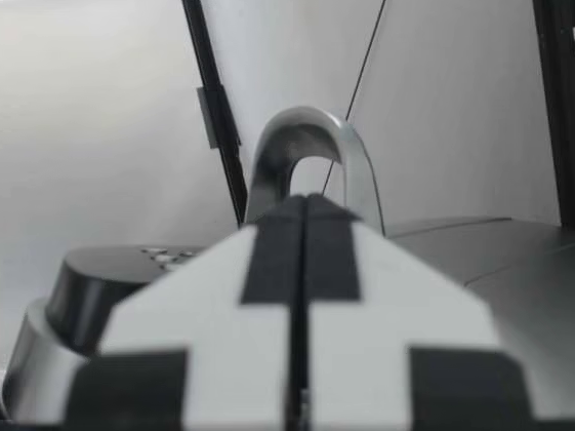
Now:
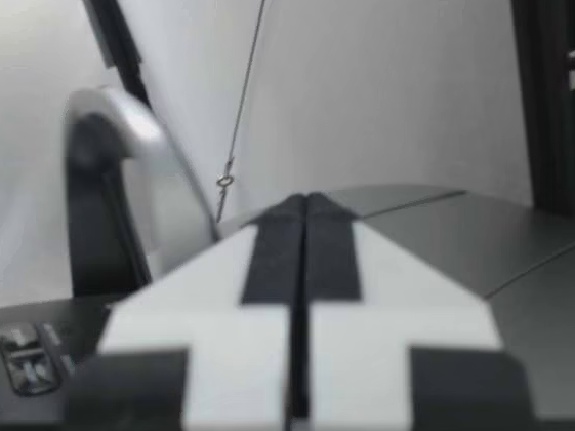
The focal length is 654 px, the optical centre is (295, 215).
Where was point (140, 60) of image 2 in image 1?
[240, 143]
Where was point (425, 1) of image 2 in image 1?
[483, 85]
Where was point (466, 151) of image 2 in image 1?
[513, 198]
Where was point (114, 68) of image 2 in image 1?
[217, 149]
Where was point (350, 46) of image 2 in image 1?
[423, 122]
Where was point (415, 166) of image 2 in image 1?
[472, 215]
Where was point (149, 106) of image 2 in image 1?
[243, 182]
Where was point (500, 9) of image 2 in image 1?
[538, 89]
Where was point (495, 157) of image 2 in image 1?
[535, 201]
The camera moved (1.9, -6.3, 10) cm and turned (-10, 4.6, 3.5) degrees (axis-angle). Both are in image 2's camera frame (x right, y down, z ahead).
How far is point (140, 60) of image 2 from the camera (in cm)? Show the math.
Match in image 1: (240, 143)
Lens distortion: small
Corrected for the turn = (240, 143) rotated by (10, -4.6, -3.5) degrees = (176, 28)
Shift in x = 176 - 140 = 36 px
Pixels from centre = 176 - 295 = -119 px
Depth = (focal length × move right - pixels from centre × move ahead) / shift = (654 × 1.9 - (-119) × 10) / 36 = (1242.6 - (-1190)) / 36 = 2432.6 / 36 = 67.6 cm
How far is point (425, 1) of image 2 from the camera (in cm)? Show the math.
Match in image 1: (483, 85)
Lens distortion: small
Corrected for the turn = (483, 85) rotated by (10, -4.6, -3.5) degrees = (424, -46)
Shift in y = -46 - 1 = -47 px
Pixels from centre = -46 - 215 = -261 px
Depth = (focal length × move down - pixels from centre × move ahead) / shift = (654 × (-6.3) - (-261) × 10) / (-47) = (-4120.2 - (-2610)) / (-47) = -1510.2 / (-47) = 32.1 cm
